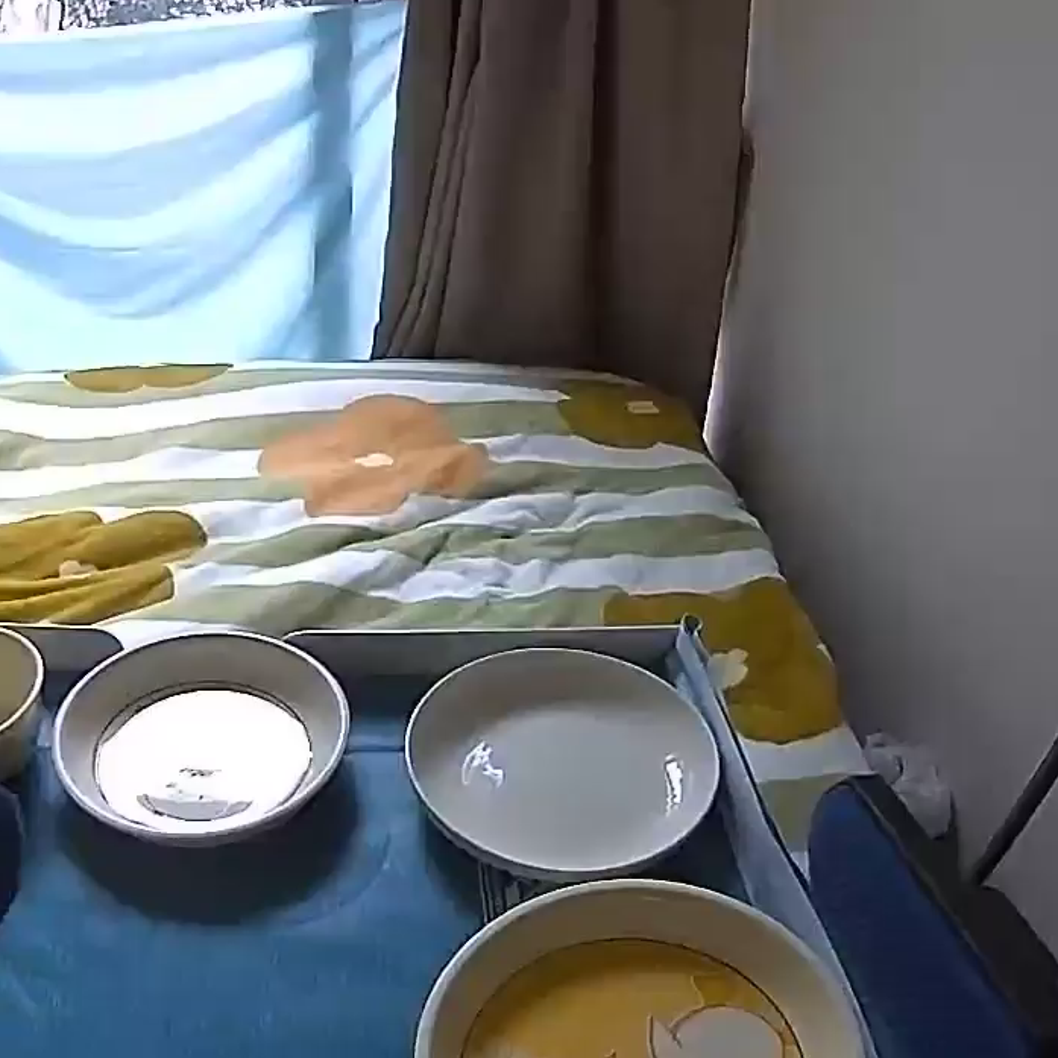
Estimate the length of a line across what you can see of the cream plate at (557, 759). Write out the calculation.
True size ≈ 17.4 cm
Opposite edges: (409, 763), (718, 763)
Apparent size = 718 − 409 = 309 px
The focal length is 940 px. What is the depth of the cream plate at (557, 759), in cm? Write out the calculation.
Depth = focal length × true size ÷ apparent size = 940 × 17.4 ÷ 309 = 52.9 cm
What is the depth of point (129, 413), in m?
1.301
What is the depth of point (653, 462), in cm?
120.6
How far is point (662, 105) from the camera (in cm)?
135.7
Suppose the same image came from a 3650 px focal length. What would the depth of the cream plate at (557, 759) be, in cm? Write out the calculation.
Depth = focal length × true size ÷ apparent size = 3650 × 17.4 ÷ 309 = 205.5 cm
